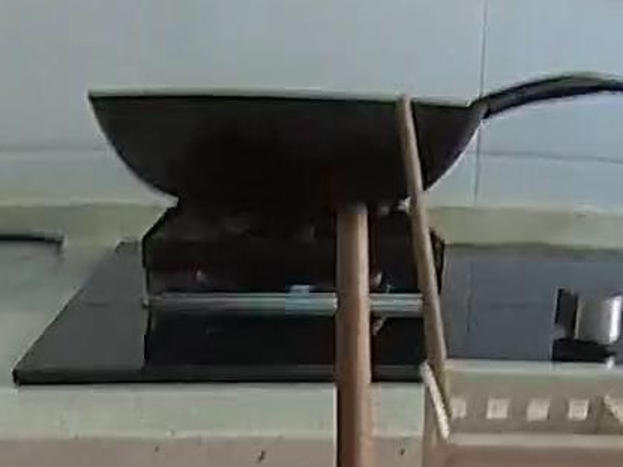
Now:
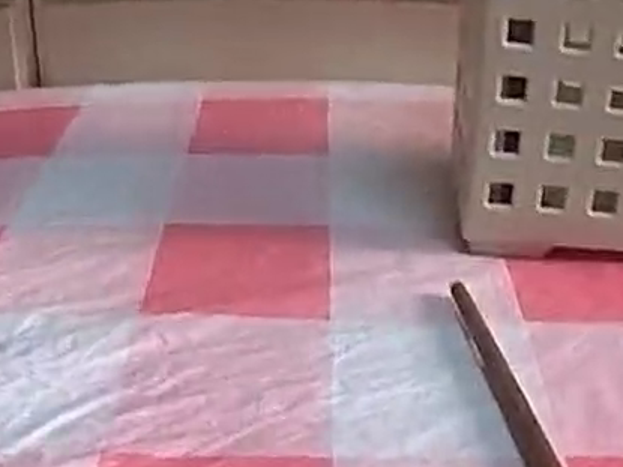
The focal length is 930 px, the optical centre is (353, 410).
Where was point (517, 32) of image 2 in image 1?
out of view
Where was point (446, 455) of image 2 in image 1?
out of view
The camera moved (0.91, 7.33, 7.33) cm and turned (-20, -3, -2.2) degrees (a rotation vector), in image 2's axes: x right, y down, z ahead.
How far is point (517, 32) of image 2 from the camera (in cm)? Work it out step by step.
Match in image 1: out of view, so can't triangulate
Depth by eye ≈ 25.4 cm
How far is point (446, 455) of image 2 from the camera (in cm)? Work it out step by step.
Match in image 1: out of view, so can't triangulate
Depth by eye ≈ 22.5 cm
